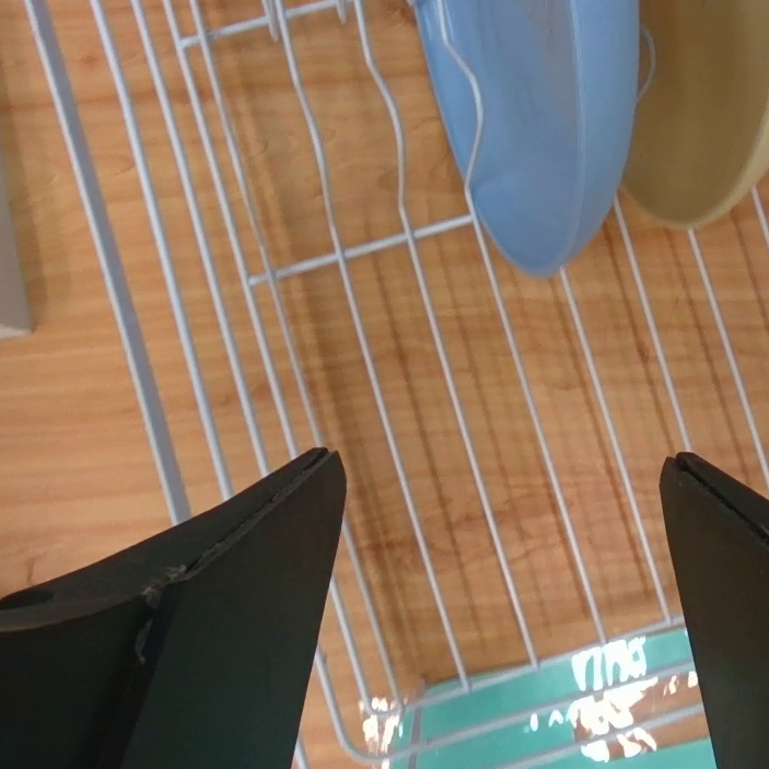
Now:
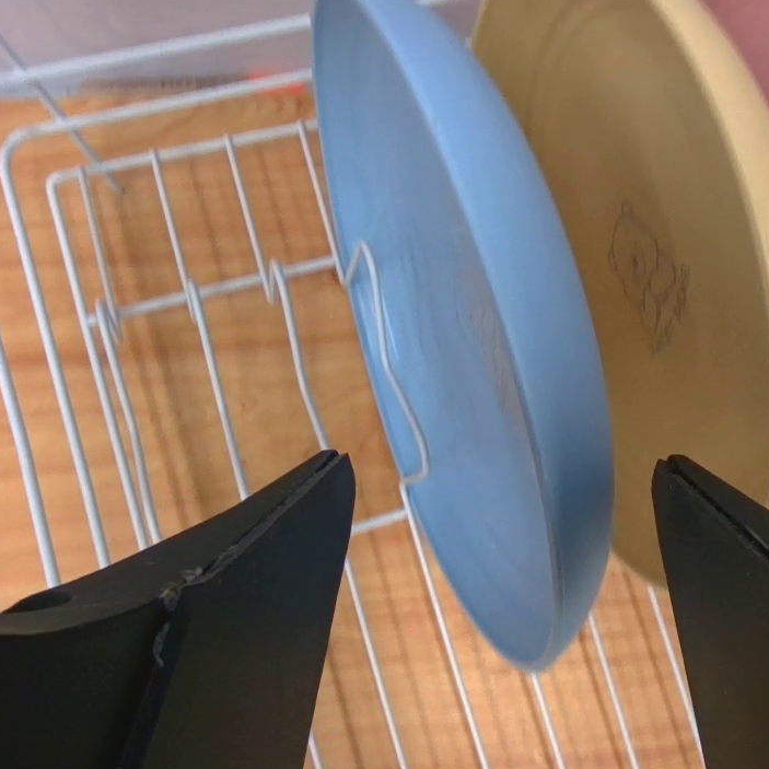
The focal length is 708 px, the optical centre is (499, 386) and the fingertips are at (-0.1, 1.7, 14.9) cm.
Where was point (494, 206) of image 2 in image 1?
out of view
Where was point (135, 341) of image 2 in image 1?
[226, 80]
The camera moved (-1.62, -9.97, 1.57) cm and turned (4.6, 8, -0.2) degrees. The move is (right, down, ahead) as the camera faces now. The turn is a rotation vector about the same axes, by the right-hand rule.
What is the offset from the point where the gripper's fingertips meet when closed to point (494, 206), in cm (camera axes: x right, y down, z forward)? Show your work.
Same point in image 1: out of view, so can't triangulate
Depth by eye ≈ 13.0 cm
Right of the camera = (x − centre x) × depth / focal length = (494 − 499) × 13.0 / 708 = -0.1 cm
Down from the camera = (y − centre y) × depth / focal length = (206 − 386) × 13.0 / 708 = -3.3 cm
From the fingertips = (right, down, depth) − fingertips = (-0.1, -3.3, 13.0) − (-0.1, 1.7, 14.9) = (0.0, -5.0, -1.9) cm
Is that point where the fingertips would close? no
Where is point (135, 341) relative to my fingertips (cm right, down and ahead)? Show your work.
Same point in image 1: (226, 80)
Lens distortion: small
Without the rotation = (226, 80) rotated by (-4.6, -8, 0.2) degrees = (117, 127)
Parallax in y = 127 − 341 = -214 px
Pixels from centre = 127 − 386 = -259 px
Depth = (focal length × move down − pixels from centre × move ahead) / parallax = (708 × (-9.97) − (-259) × 1.57) / (-214) = (-7058.76 − (-406.63)) / (-214) = -6652.13 / (-214) = 31.1 cm
Right of the camera ≈ -16.2 cm
Down from the camera ≈ -2.0 cm
From the fingertips = (right, down, depth) − fingertips = (-16.2, -2.0, 31.1) − (-0.1, 1.7, 14.9) = (-16.1, -3.7, 16.2) cm
Is that point where the fingertips would close? no
